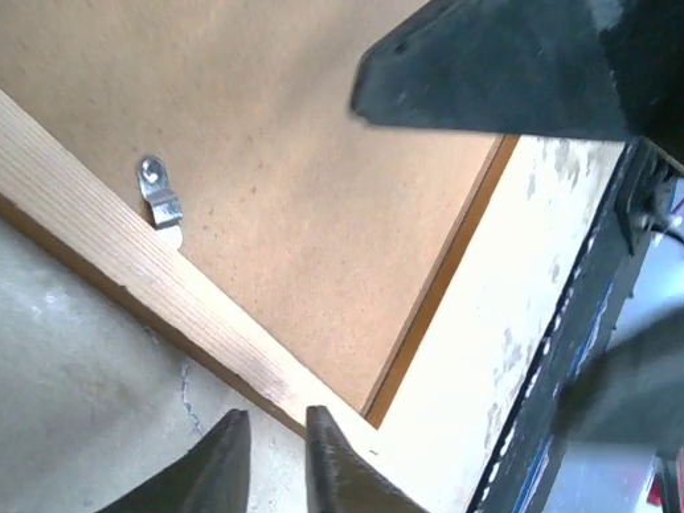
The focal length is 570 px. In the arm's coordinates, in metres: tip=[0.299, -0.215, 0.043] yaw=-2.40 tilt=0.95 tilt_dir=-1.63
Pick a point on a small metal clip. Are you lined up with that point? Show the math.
Small metal clip: at (158, 192)
Going straight down, the gripper lands at: (206, 389)
Offset right in the picture ≈ -0.019 m
Offset up in the picture ≈ 0.058 m
Picture right, in the arm's axes = (cos(yaw), sin(yaw)) = (cos(-2.40), sin(-2.40)) = (-0.737, -0.675)
Picture up, in the arm's axes = (-sin(yaw), cos(yaw)) = (0.675, -0.737)
Move = offset right × picture right + offset up × picture up = -0.019 × (-0.737, -0.675) + 0.058 × (0.675, -0.737) = (0.053, -0.030) m
New position = tip + move = (0.299, -0.215) + (0.053, -0.030) = (0.352, -0.245) m
Length of the move = √(0.053² + (-0.030)²) = 0.061 m
Lined up (within 0.02 m)? 0.061 ≥ 0.02, so no
